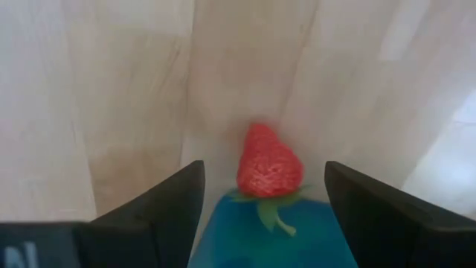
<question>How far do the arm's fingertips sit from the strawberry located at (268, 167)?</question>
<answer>approx 0.009 m</answer>
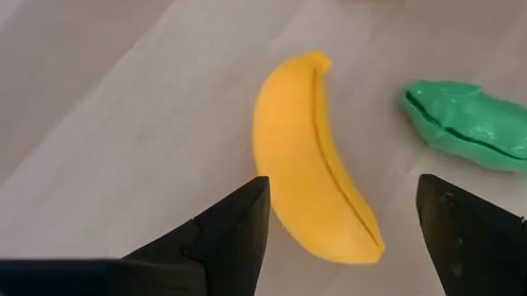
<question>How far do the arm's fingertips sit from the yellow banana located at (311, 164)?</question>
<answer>approx 0.021 m</answer>
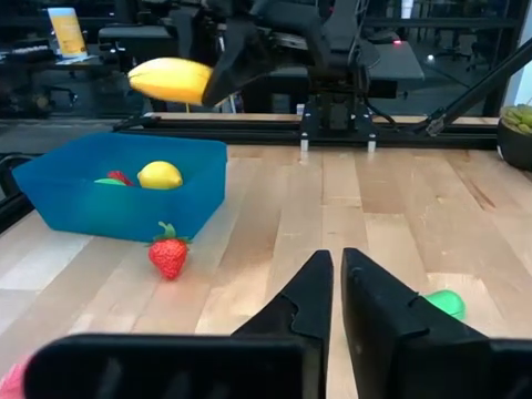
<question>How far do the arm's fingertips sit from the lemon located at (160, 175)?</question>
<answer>approx 0.344 m</answer>
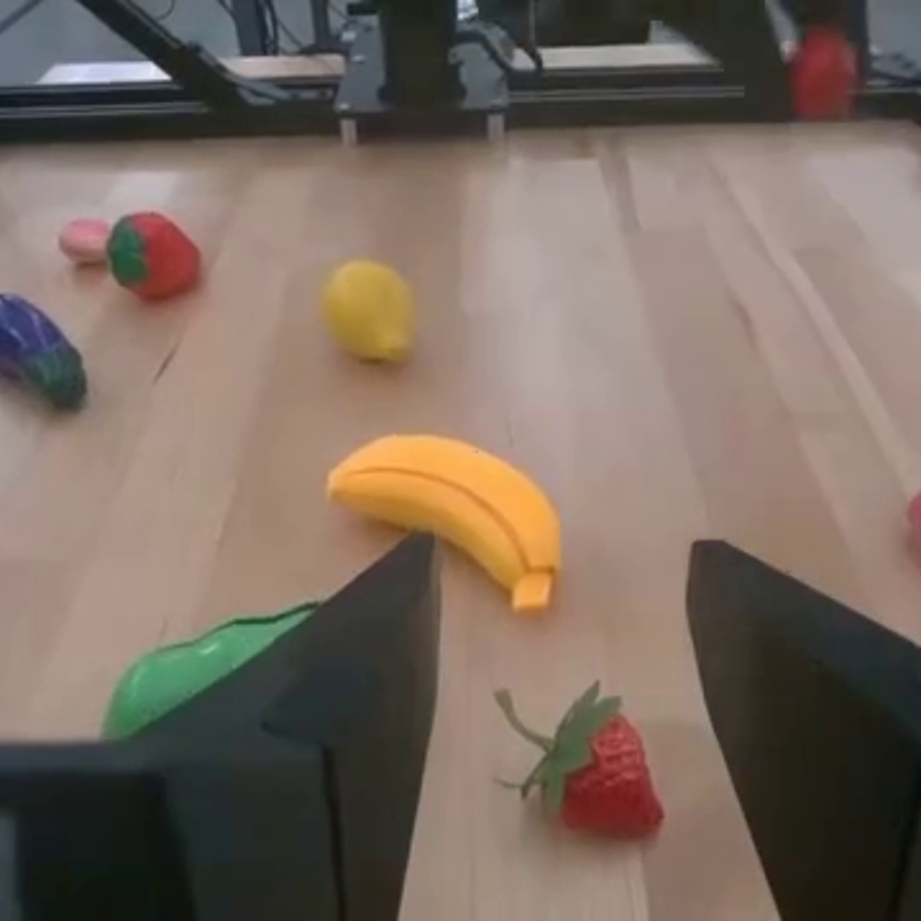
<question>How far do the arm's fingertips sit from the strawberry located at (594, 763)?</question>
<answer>approx 0.128 m</answer>
